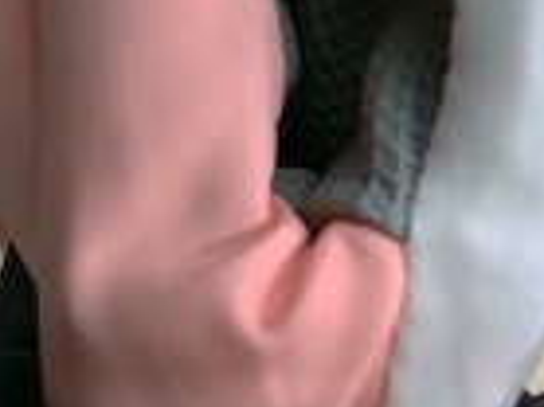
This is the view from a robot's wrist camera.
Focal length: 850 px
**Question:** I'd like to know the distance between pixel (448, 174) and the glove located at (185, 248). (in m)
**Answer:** 0.021 metres

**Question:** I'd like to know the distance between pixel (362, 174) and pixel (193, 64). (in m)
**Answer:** 0.017 metres

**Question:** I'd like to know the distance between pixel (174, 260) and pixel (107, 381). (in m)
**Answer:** 0.011 metres

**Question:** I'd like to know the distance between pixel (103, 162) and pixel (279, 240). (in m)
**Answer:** 0.015 metres

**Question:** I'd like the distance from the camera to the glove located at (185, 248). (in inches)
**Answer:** 2.6 inches

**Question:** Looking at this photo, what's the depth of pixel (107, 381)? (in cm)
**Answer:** 6.7 centimetres

